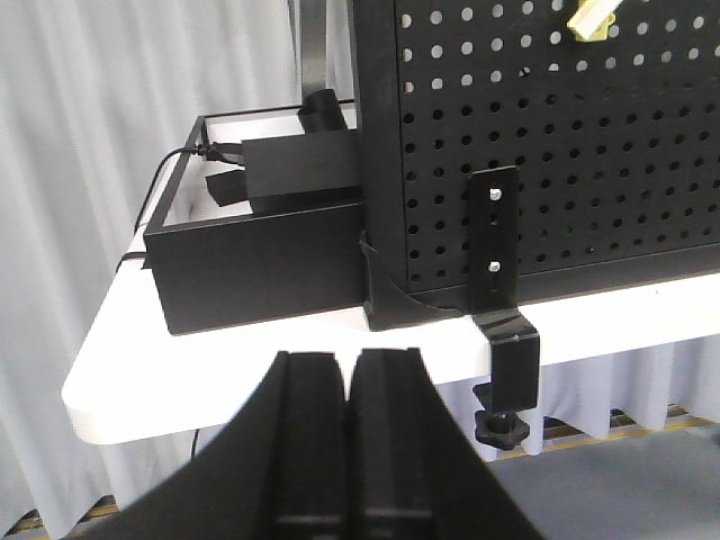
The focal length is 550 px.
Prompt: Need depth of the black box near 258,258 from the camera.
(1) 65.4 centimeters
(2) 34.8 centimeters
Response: (2) 34.8 centimeters

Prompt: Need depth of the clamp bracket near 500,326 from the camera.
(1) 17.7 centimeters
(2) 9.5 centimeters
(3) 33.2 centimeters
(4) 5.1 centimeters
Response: (3) 33.2 centimeters

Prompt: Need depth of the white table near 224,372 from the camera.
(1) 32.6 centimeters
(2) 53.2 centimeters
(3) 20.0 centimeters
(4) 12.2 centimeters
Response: (1) 32.6 centimeters

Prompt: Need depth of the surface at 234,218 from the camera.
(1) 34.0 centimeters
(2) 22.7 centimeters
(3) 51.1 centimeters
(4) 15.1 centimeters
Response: (1) 34.0 centimeters

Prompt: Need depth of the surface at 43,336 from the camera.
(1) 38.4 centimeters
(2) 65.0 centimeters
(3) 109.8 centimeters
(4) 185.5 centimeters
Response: (3) 109.8 centimeters

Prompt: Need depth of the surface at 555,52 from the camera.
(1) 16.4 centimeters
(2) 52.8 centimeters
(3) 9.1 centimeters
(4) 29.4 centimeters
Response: (4) 29.4 centimeters

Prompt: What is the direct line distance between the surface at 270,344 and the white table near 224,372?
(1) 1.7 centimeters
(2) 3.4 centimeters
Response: (2) 3.4 centimeters

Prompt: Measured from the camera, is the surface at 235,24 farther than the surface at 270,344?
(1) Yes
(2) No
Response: (1) Yes

